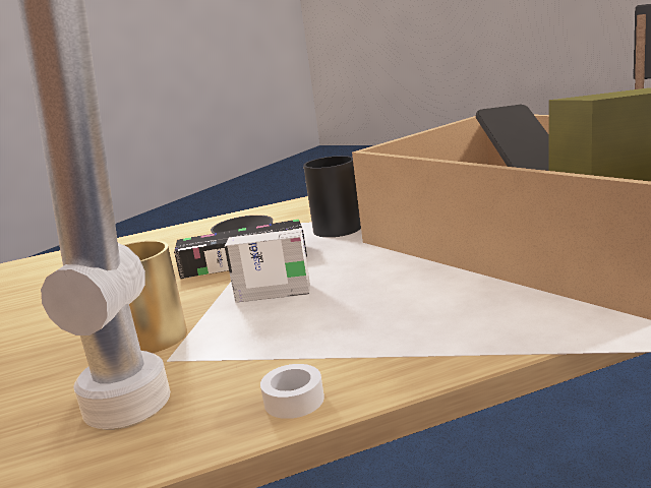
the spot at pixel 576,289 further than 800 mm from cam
no
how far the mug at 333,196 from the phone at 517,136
approx. 247 mm
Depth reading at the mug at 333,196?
approx. 850 mm
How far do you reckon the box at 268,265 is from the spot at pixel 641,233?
approx. 361 mm
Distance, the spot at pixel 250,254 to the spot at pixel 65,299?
approx. 244 mm
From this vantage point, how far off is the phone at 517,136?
approx. 739 mm
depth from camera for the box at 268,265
approx. 686 mm
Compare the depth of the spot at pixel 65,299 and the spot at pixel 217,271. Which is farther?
the spot at pixel 217,271
